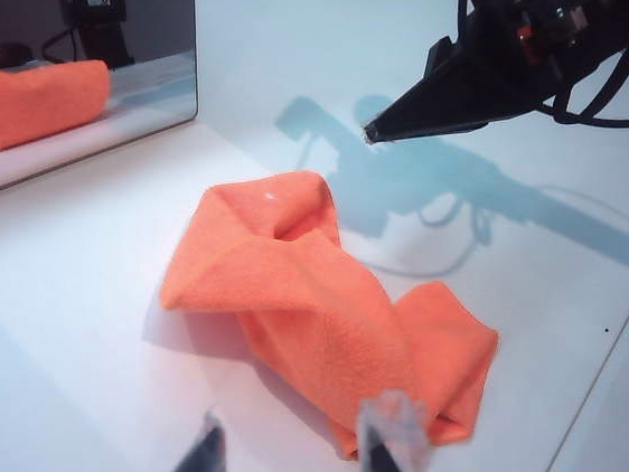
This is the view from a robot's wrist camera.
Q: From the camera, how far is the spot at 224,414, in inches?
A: about 10.8 in
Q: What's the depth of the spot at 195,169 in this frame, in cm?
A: about 37.4 cm
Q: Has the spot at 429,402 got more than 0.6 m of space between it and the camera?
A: no
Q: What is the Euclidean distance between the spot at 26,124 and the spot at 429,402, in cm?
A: about 27.1 cm
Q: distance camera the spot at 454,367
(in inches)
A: about 12.3 in
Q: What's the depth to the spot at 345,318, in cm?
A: about 24.4 cm
